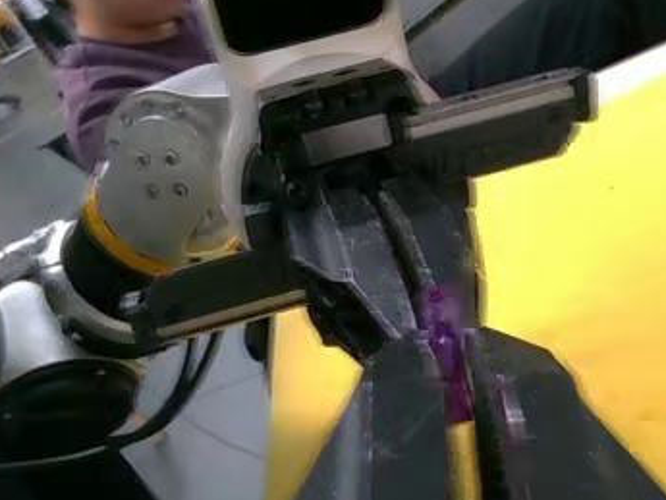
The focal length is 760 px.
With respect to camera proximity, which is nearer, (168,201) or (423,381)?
(423,381)

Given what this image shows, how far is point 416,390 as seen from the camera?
7.6cm

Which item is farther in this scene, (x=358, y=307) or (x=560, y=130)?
(x=560, y=130)

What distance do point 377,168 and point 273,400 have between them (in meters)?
0.260

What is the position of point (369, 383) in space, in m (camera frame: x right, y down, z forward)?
(0.004, 0.014, 0.079)

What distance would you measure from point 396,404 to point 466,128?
0.109 m

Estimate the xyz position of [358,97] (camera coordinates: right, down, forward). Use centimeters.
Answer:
(0.6, -3.4, 17.2)

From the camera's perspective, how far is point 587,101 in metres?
0.170

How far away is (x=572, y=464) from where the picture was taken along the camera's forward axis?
67mm

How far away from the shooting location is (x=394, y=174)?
168 millimetres

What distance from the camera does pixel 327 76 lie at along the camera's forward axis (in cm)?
18.1

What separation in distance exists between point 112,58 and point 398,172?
32.64 inches

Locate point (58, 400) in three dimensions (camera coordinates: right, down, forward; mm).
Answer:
(-119, 66, 333)

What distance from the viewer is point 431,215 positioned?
0.464 feet

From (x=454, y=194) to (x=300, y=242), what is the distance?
37 millimetres

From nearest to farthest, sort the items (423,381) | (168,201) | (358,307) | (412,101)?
(423,381), (358,307), (412,101), (168,201)

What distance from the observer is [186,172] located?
0.901 feet

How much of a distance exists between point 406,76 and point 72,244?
0.193m

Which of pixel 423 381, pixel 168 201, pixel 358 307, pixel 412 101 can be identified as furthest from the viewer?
pixel 168 201

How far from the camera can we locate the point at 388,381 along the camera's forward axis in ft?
0.256

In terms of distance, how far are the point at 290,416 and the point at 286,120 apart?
9.59 inches

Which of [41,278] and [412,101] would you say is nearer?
[412,101]

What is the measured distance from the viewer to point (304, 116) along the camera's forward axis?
6.75 inches
